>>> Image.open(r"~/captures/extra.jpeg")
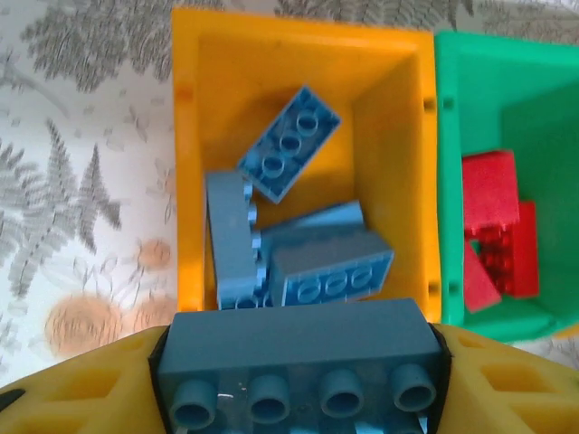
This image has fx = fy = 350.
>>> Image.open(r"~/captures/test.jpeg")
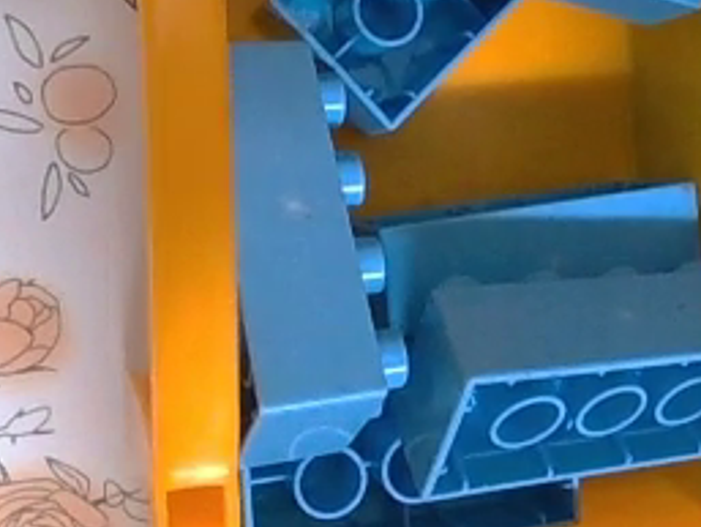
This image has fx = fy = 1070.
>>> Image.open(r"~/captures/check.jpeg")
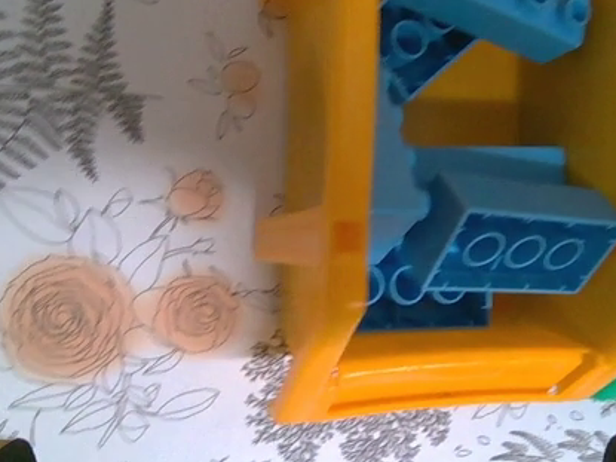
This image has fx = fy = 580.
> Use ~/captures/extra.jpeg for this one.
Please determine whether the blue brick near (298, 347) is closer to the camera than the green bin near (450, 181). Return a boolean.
True
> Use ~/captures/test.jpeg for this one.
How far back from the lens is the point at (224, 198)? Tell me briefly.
13 cm or so.
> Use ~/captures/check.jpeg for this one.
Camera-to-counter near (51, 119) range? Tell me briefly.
Approximately 18 cm.
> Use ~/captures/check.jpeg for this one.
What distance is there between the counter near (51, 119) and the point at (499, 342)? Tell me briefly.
Estimated: 16 cm.
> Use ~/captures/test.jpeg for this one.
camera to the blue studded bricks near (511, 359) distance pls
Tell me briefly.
It's 16 cm away.
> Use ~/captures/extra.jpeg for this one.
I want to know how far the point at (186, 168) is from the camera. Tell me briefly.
I'd say 14 cm.
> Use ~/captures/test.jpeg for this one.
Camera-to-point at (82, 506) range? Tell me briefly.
Its depth is about 21 cm.
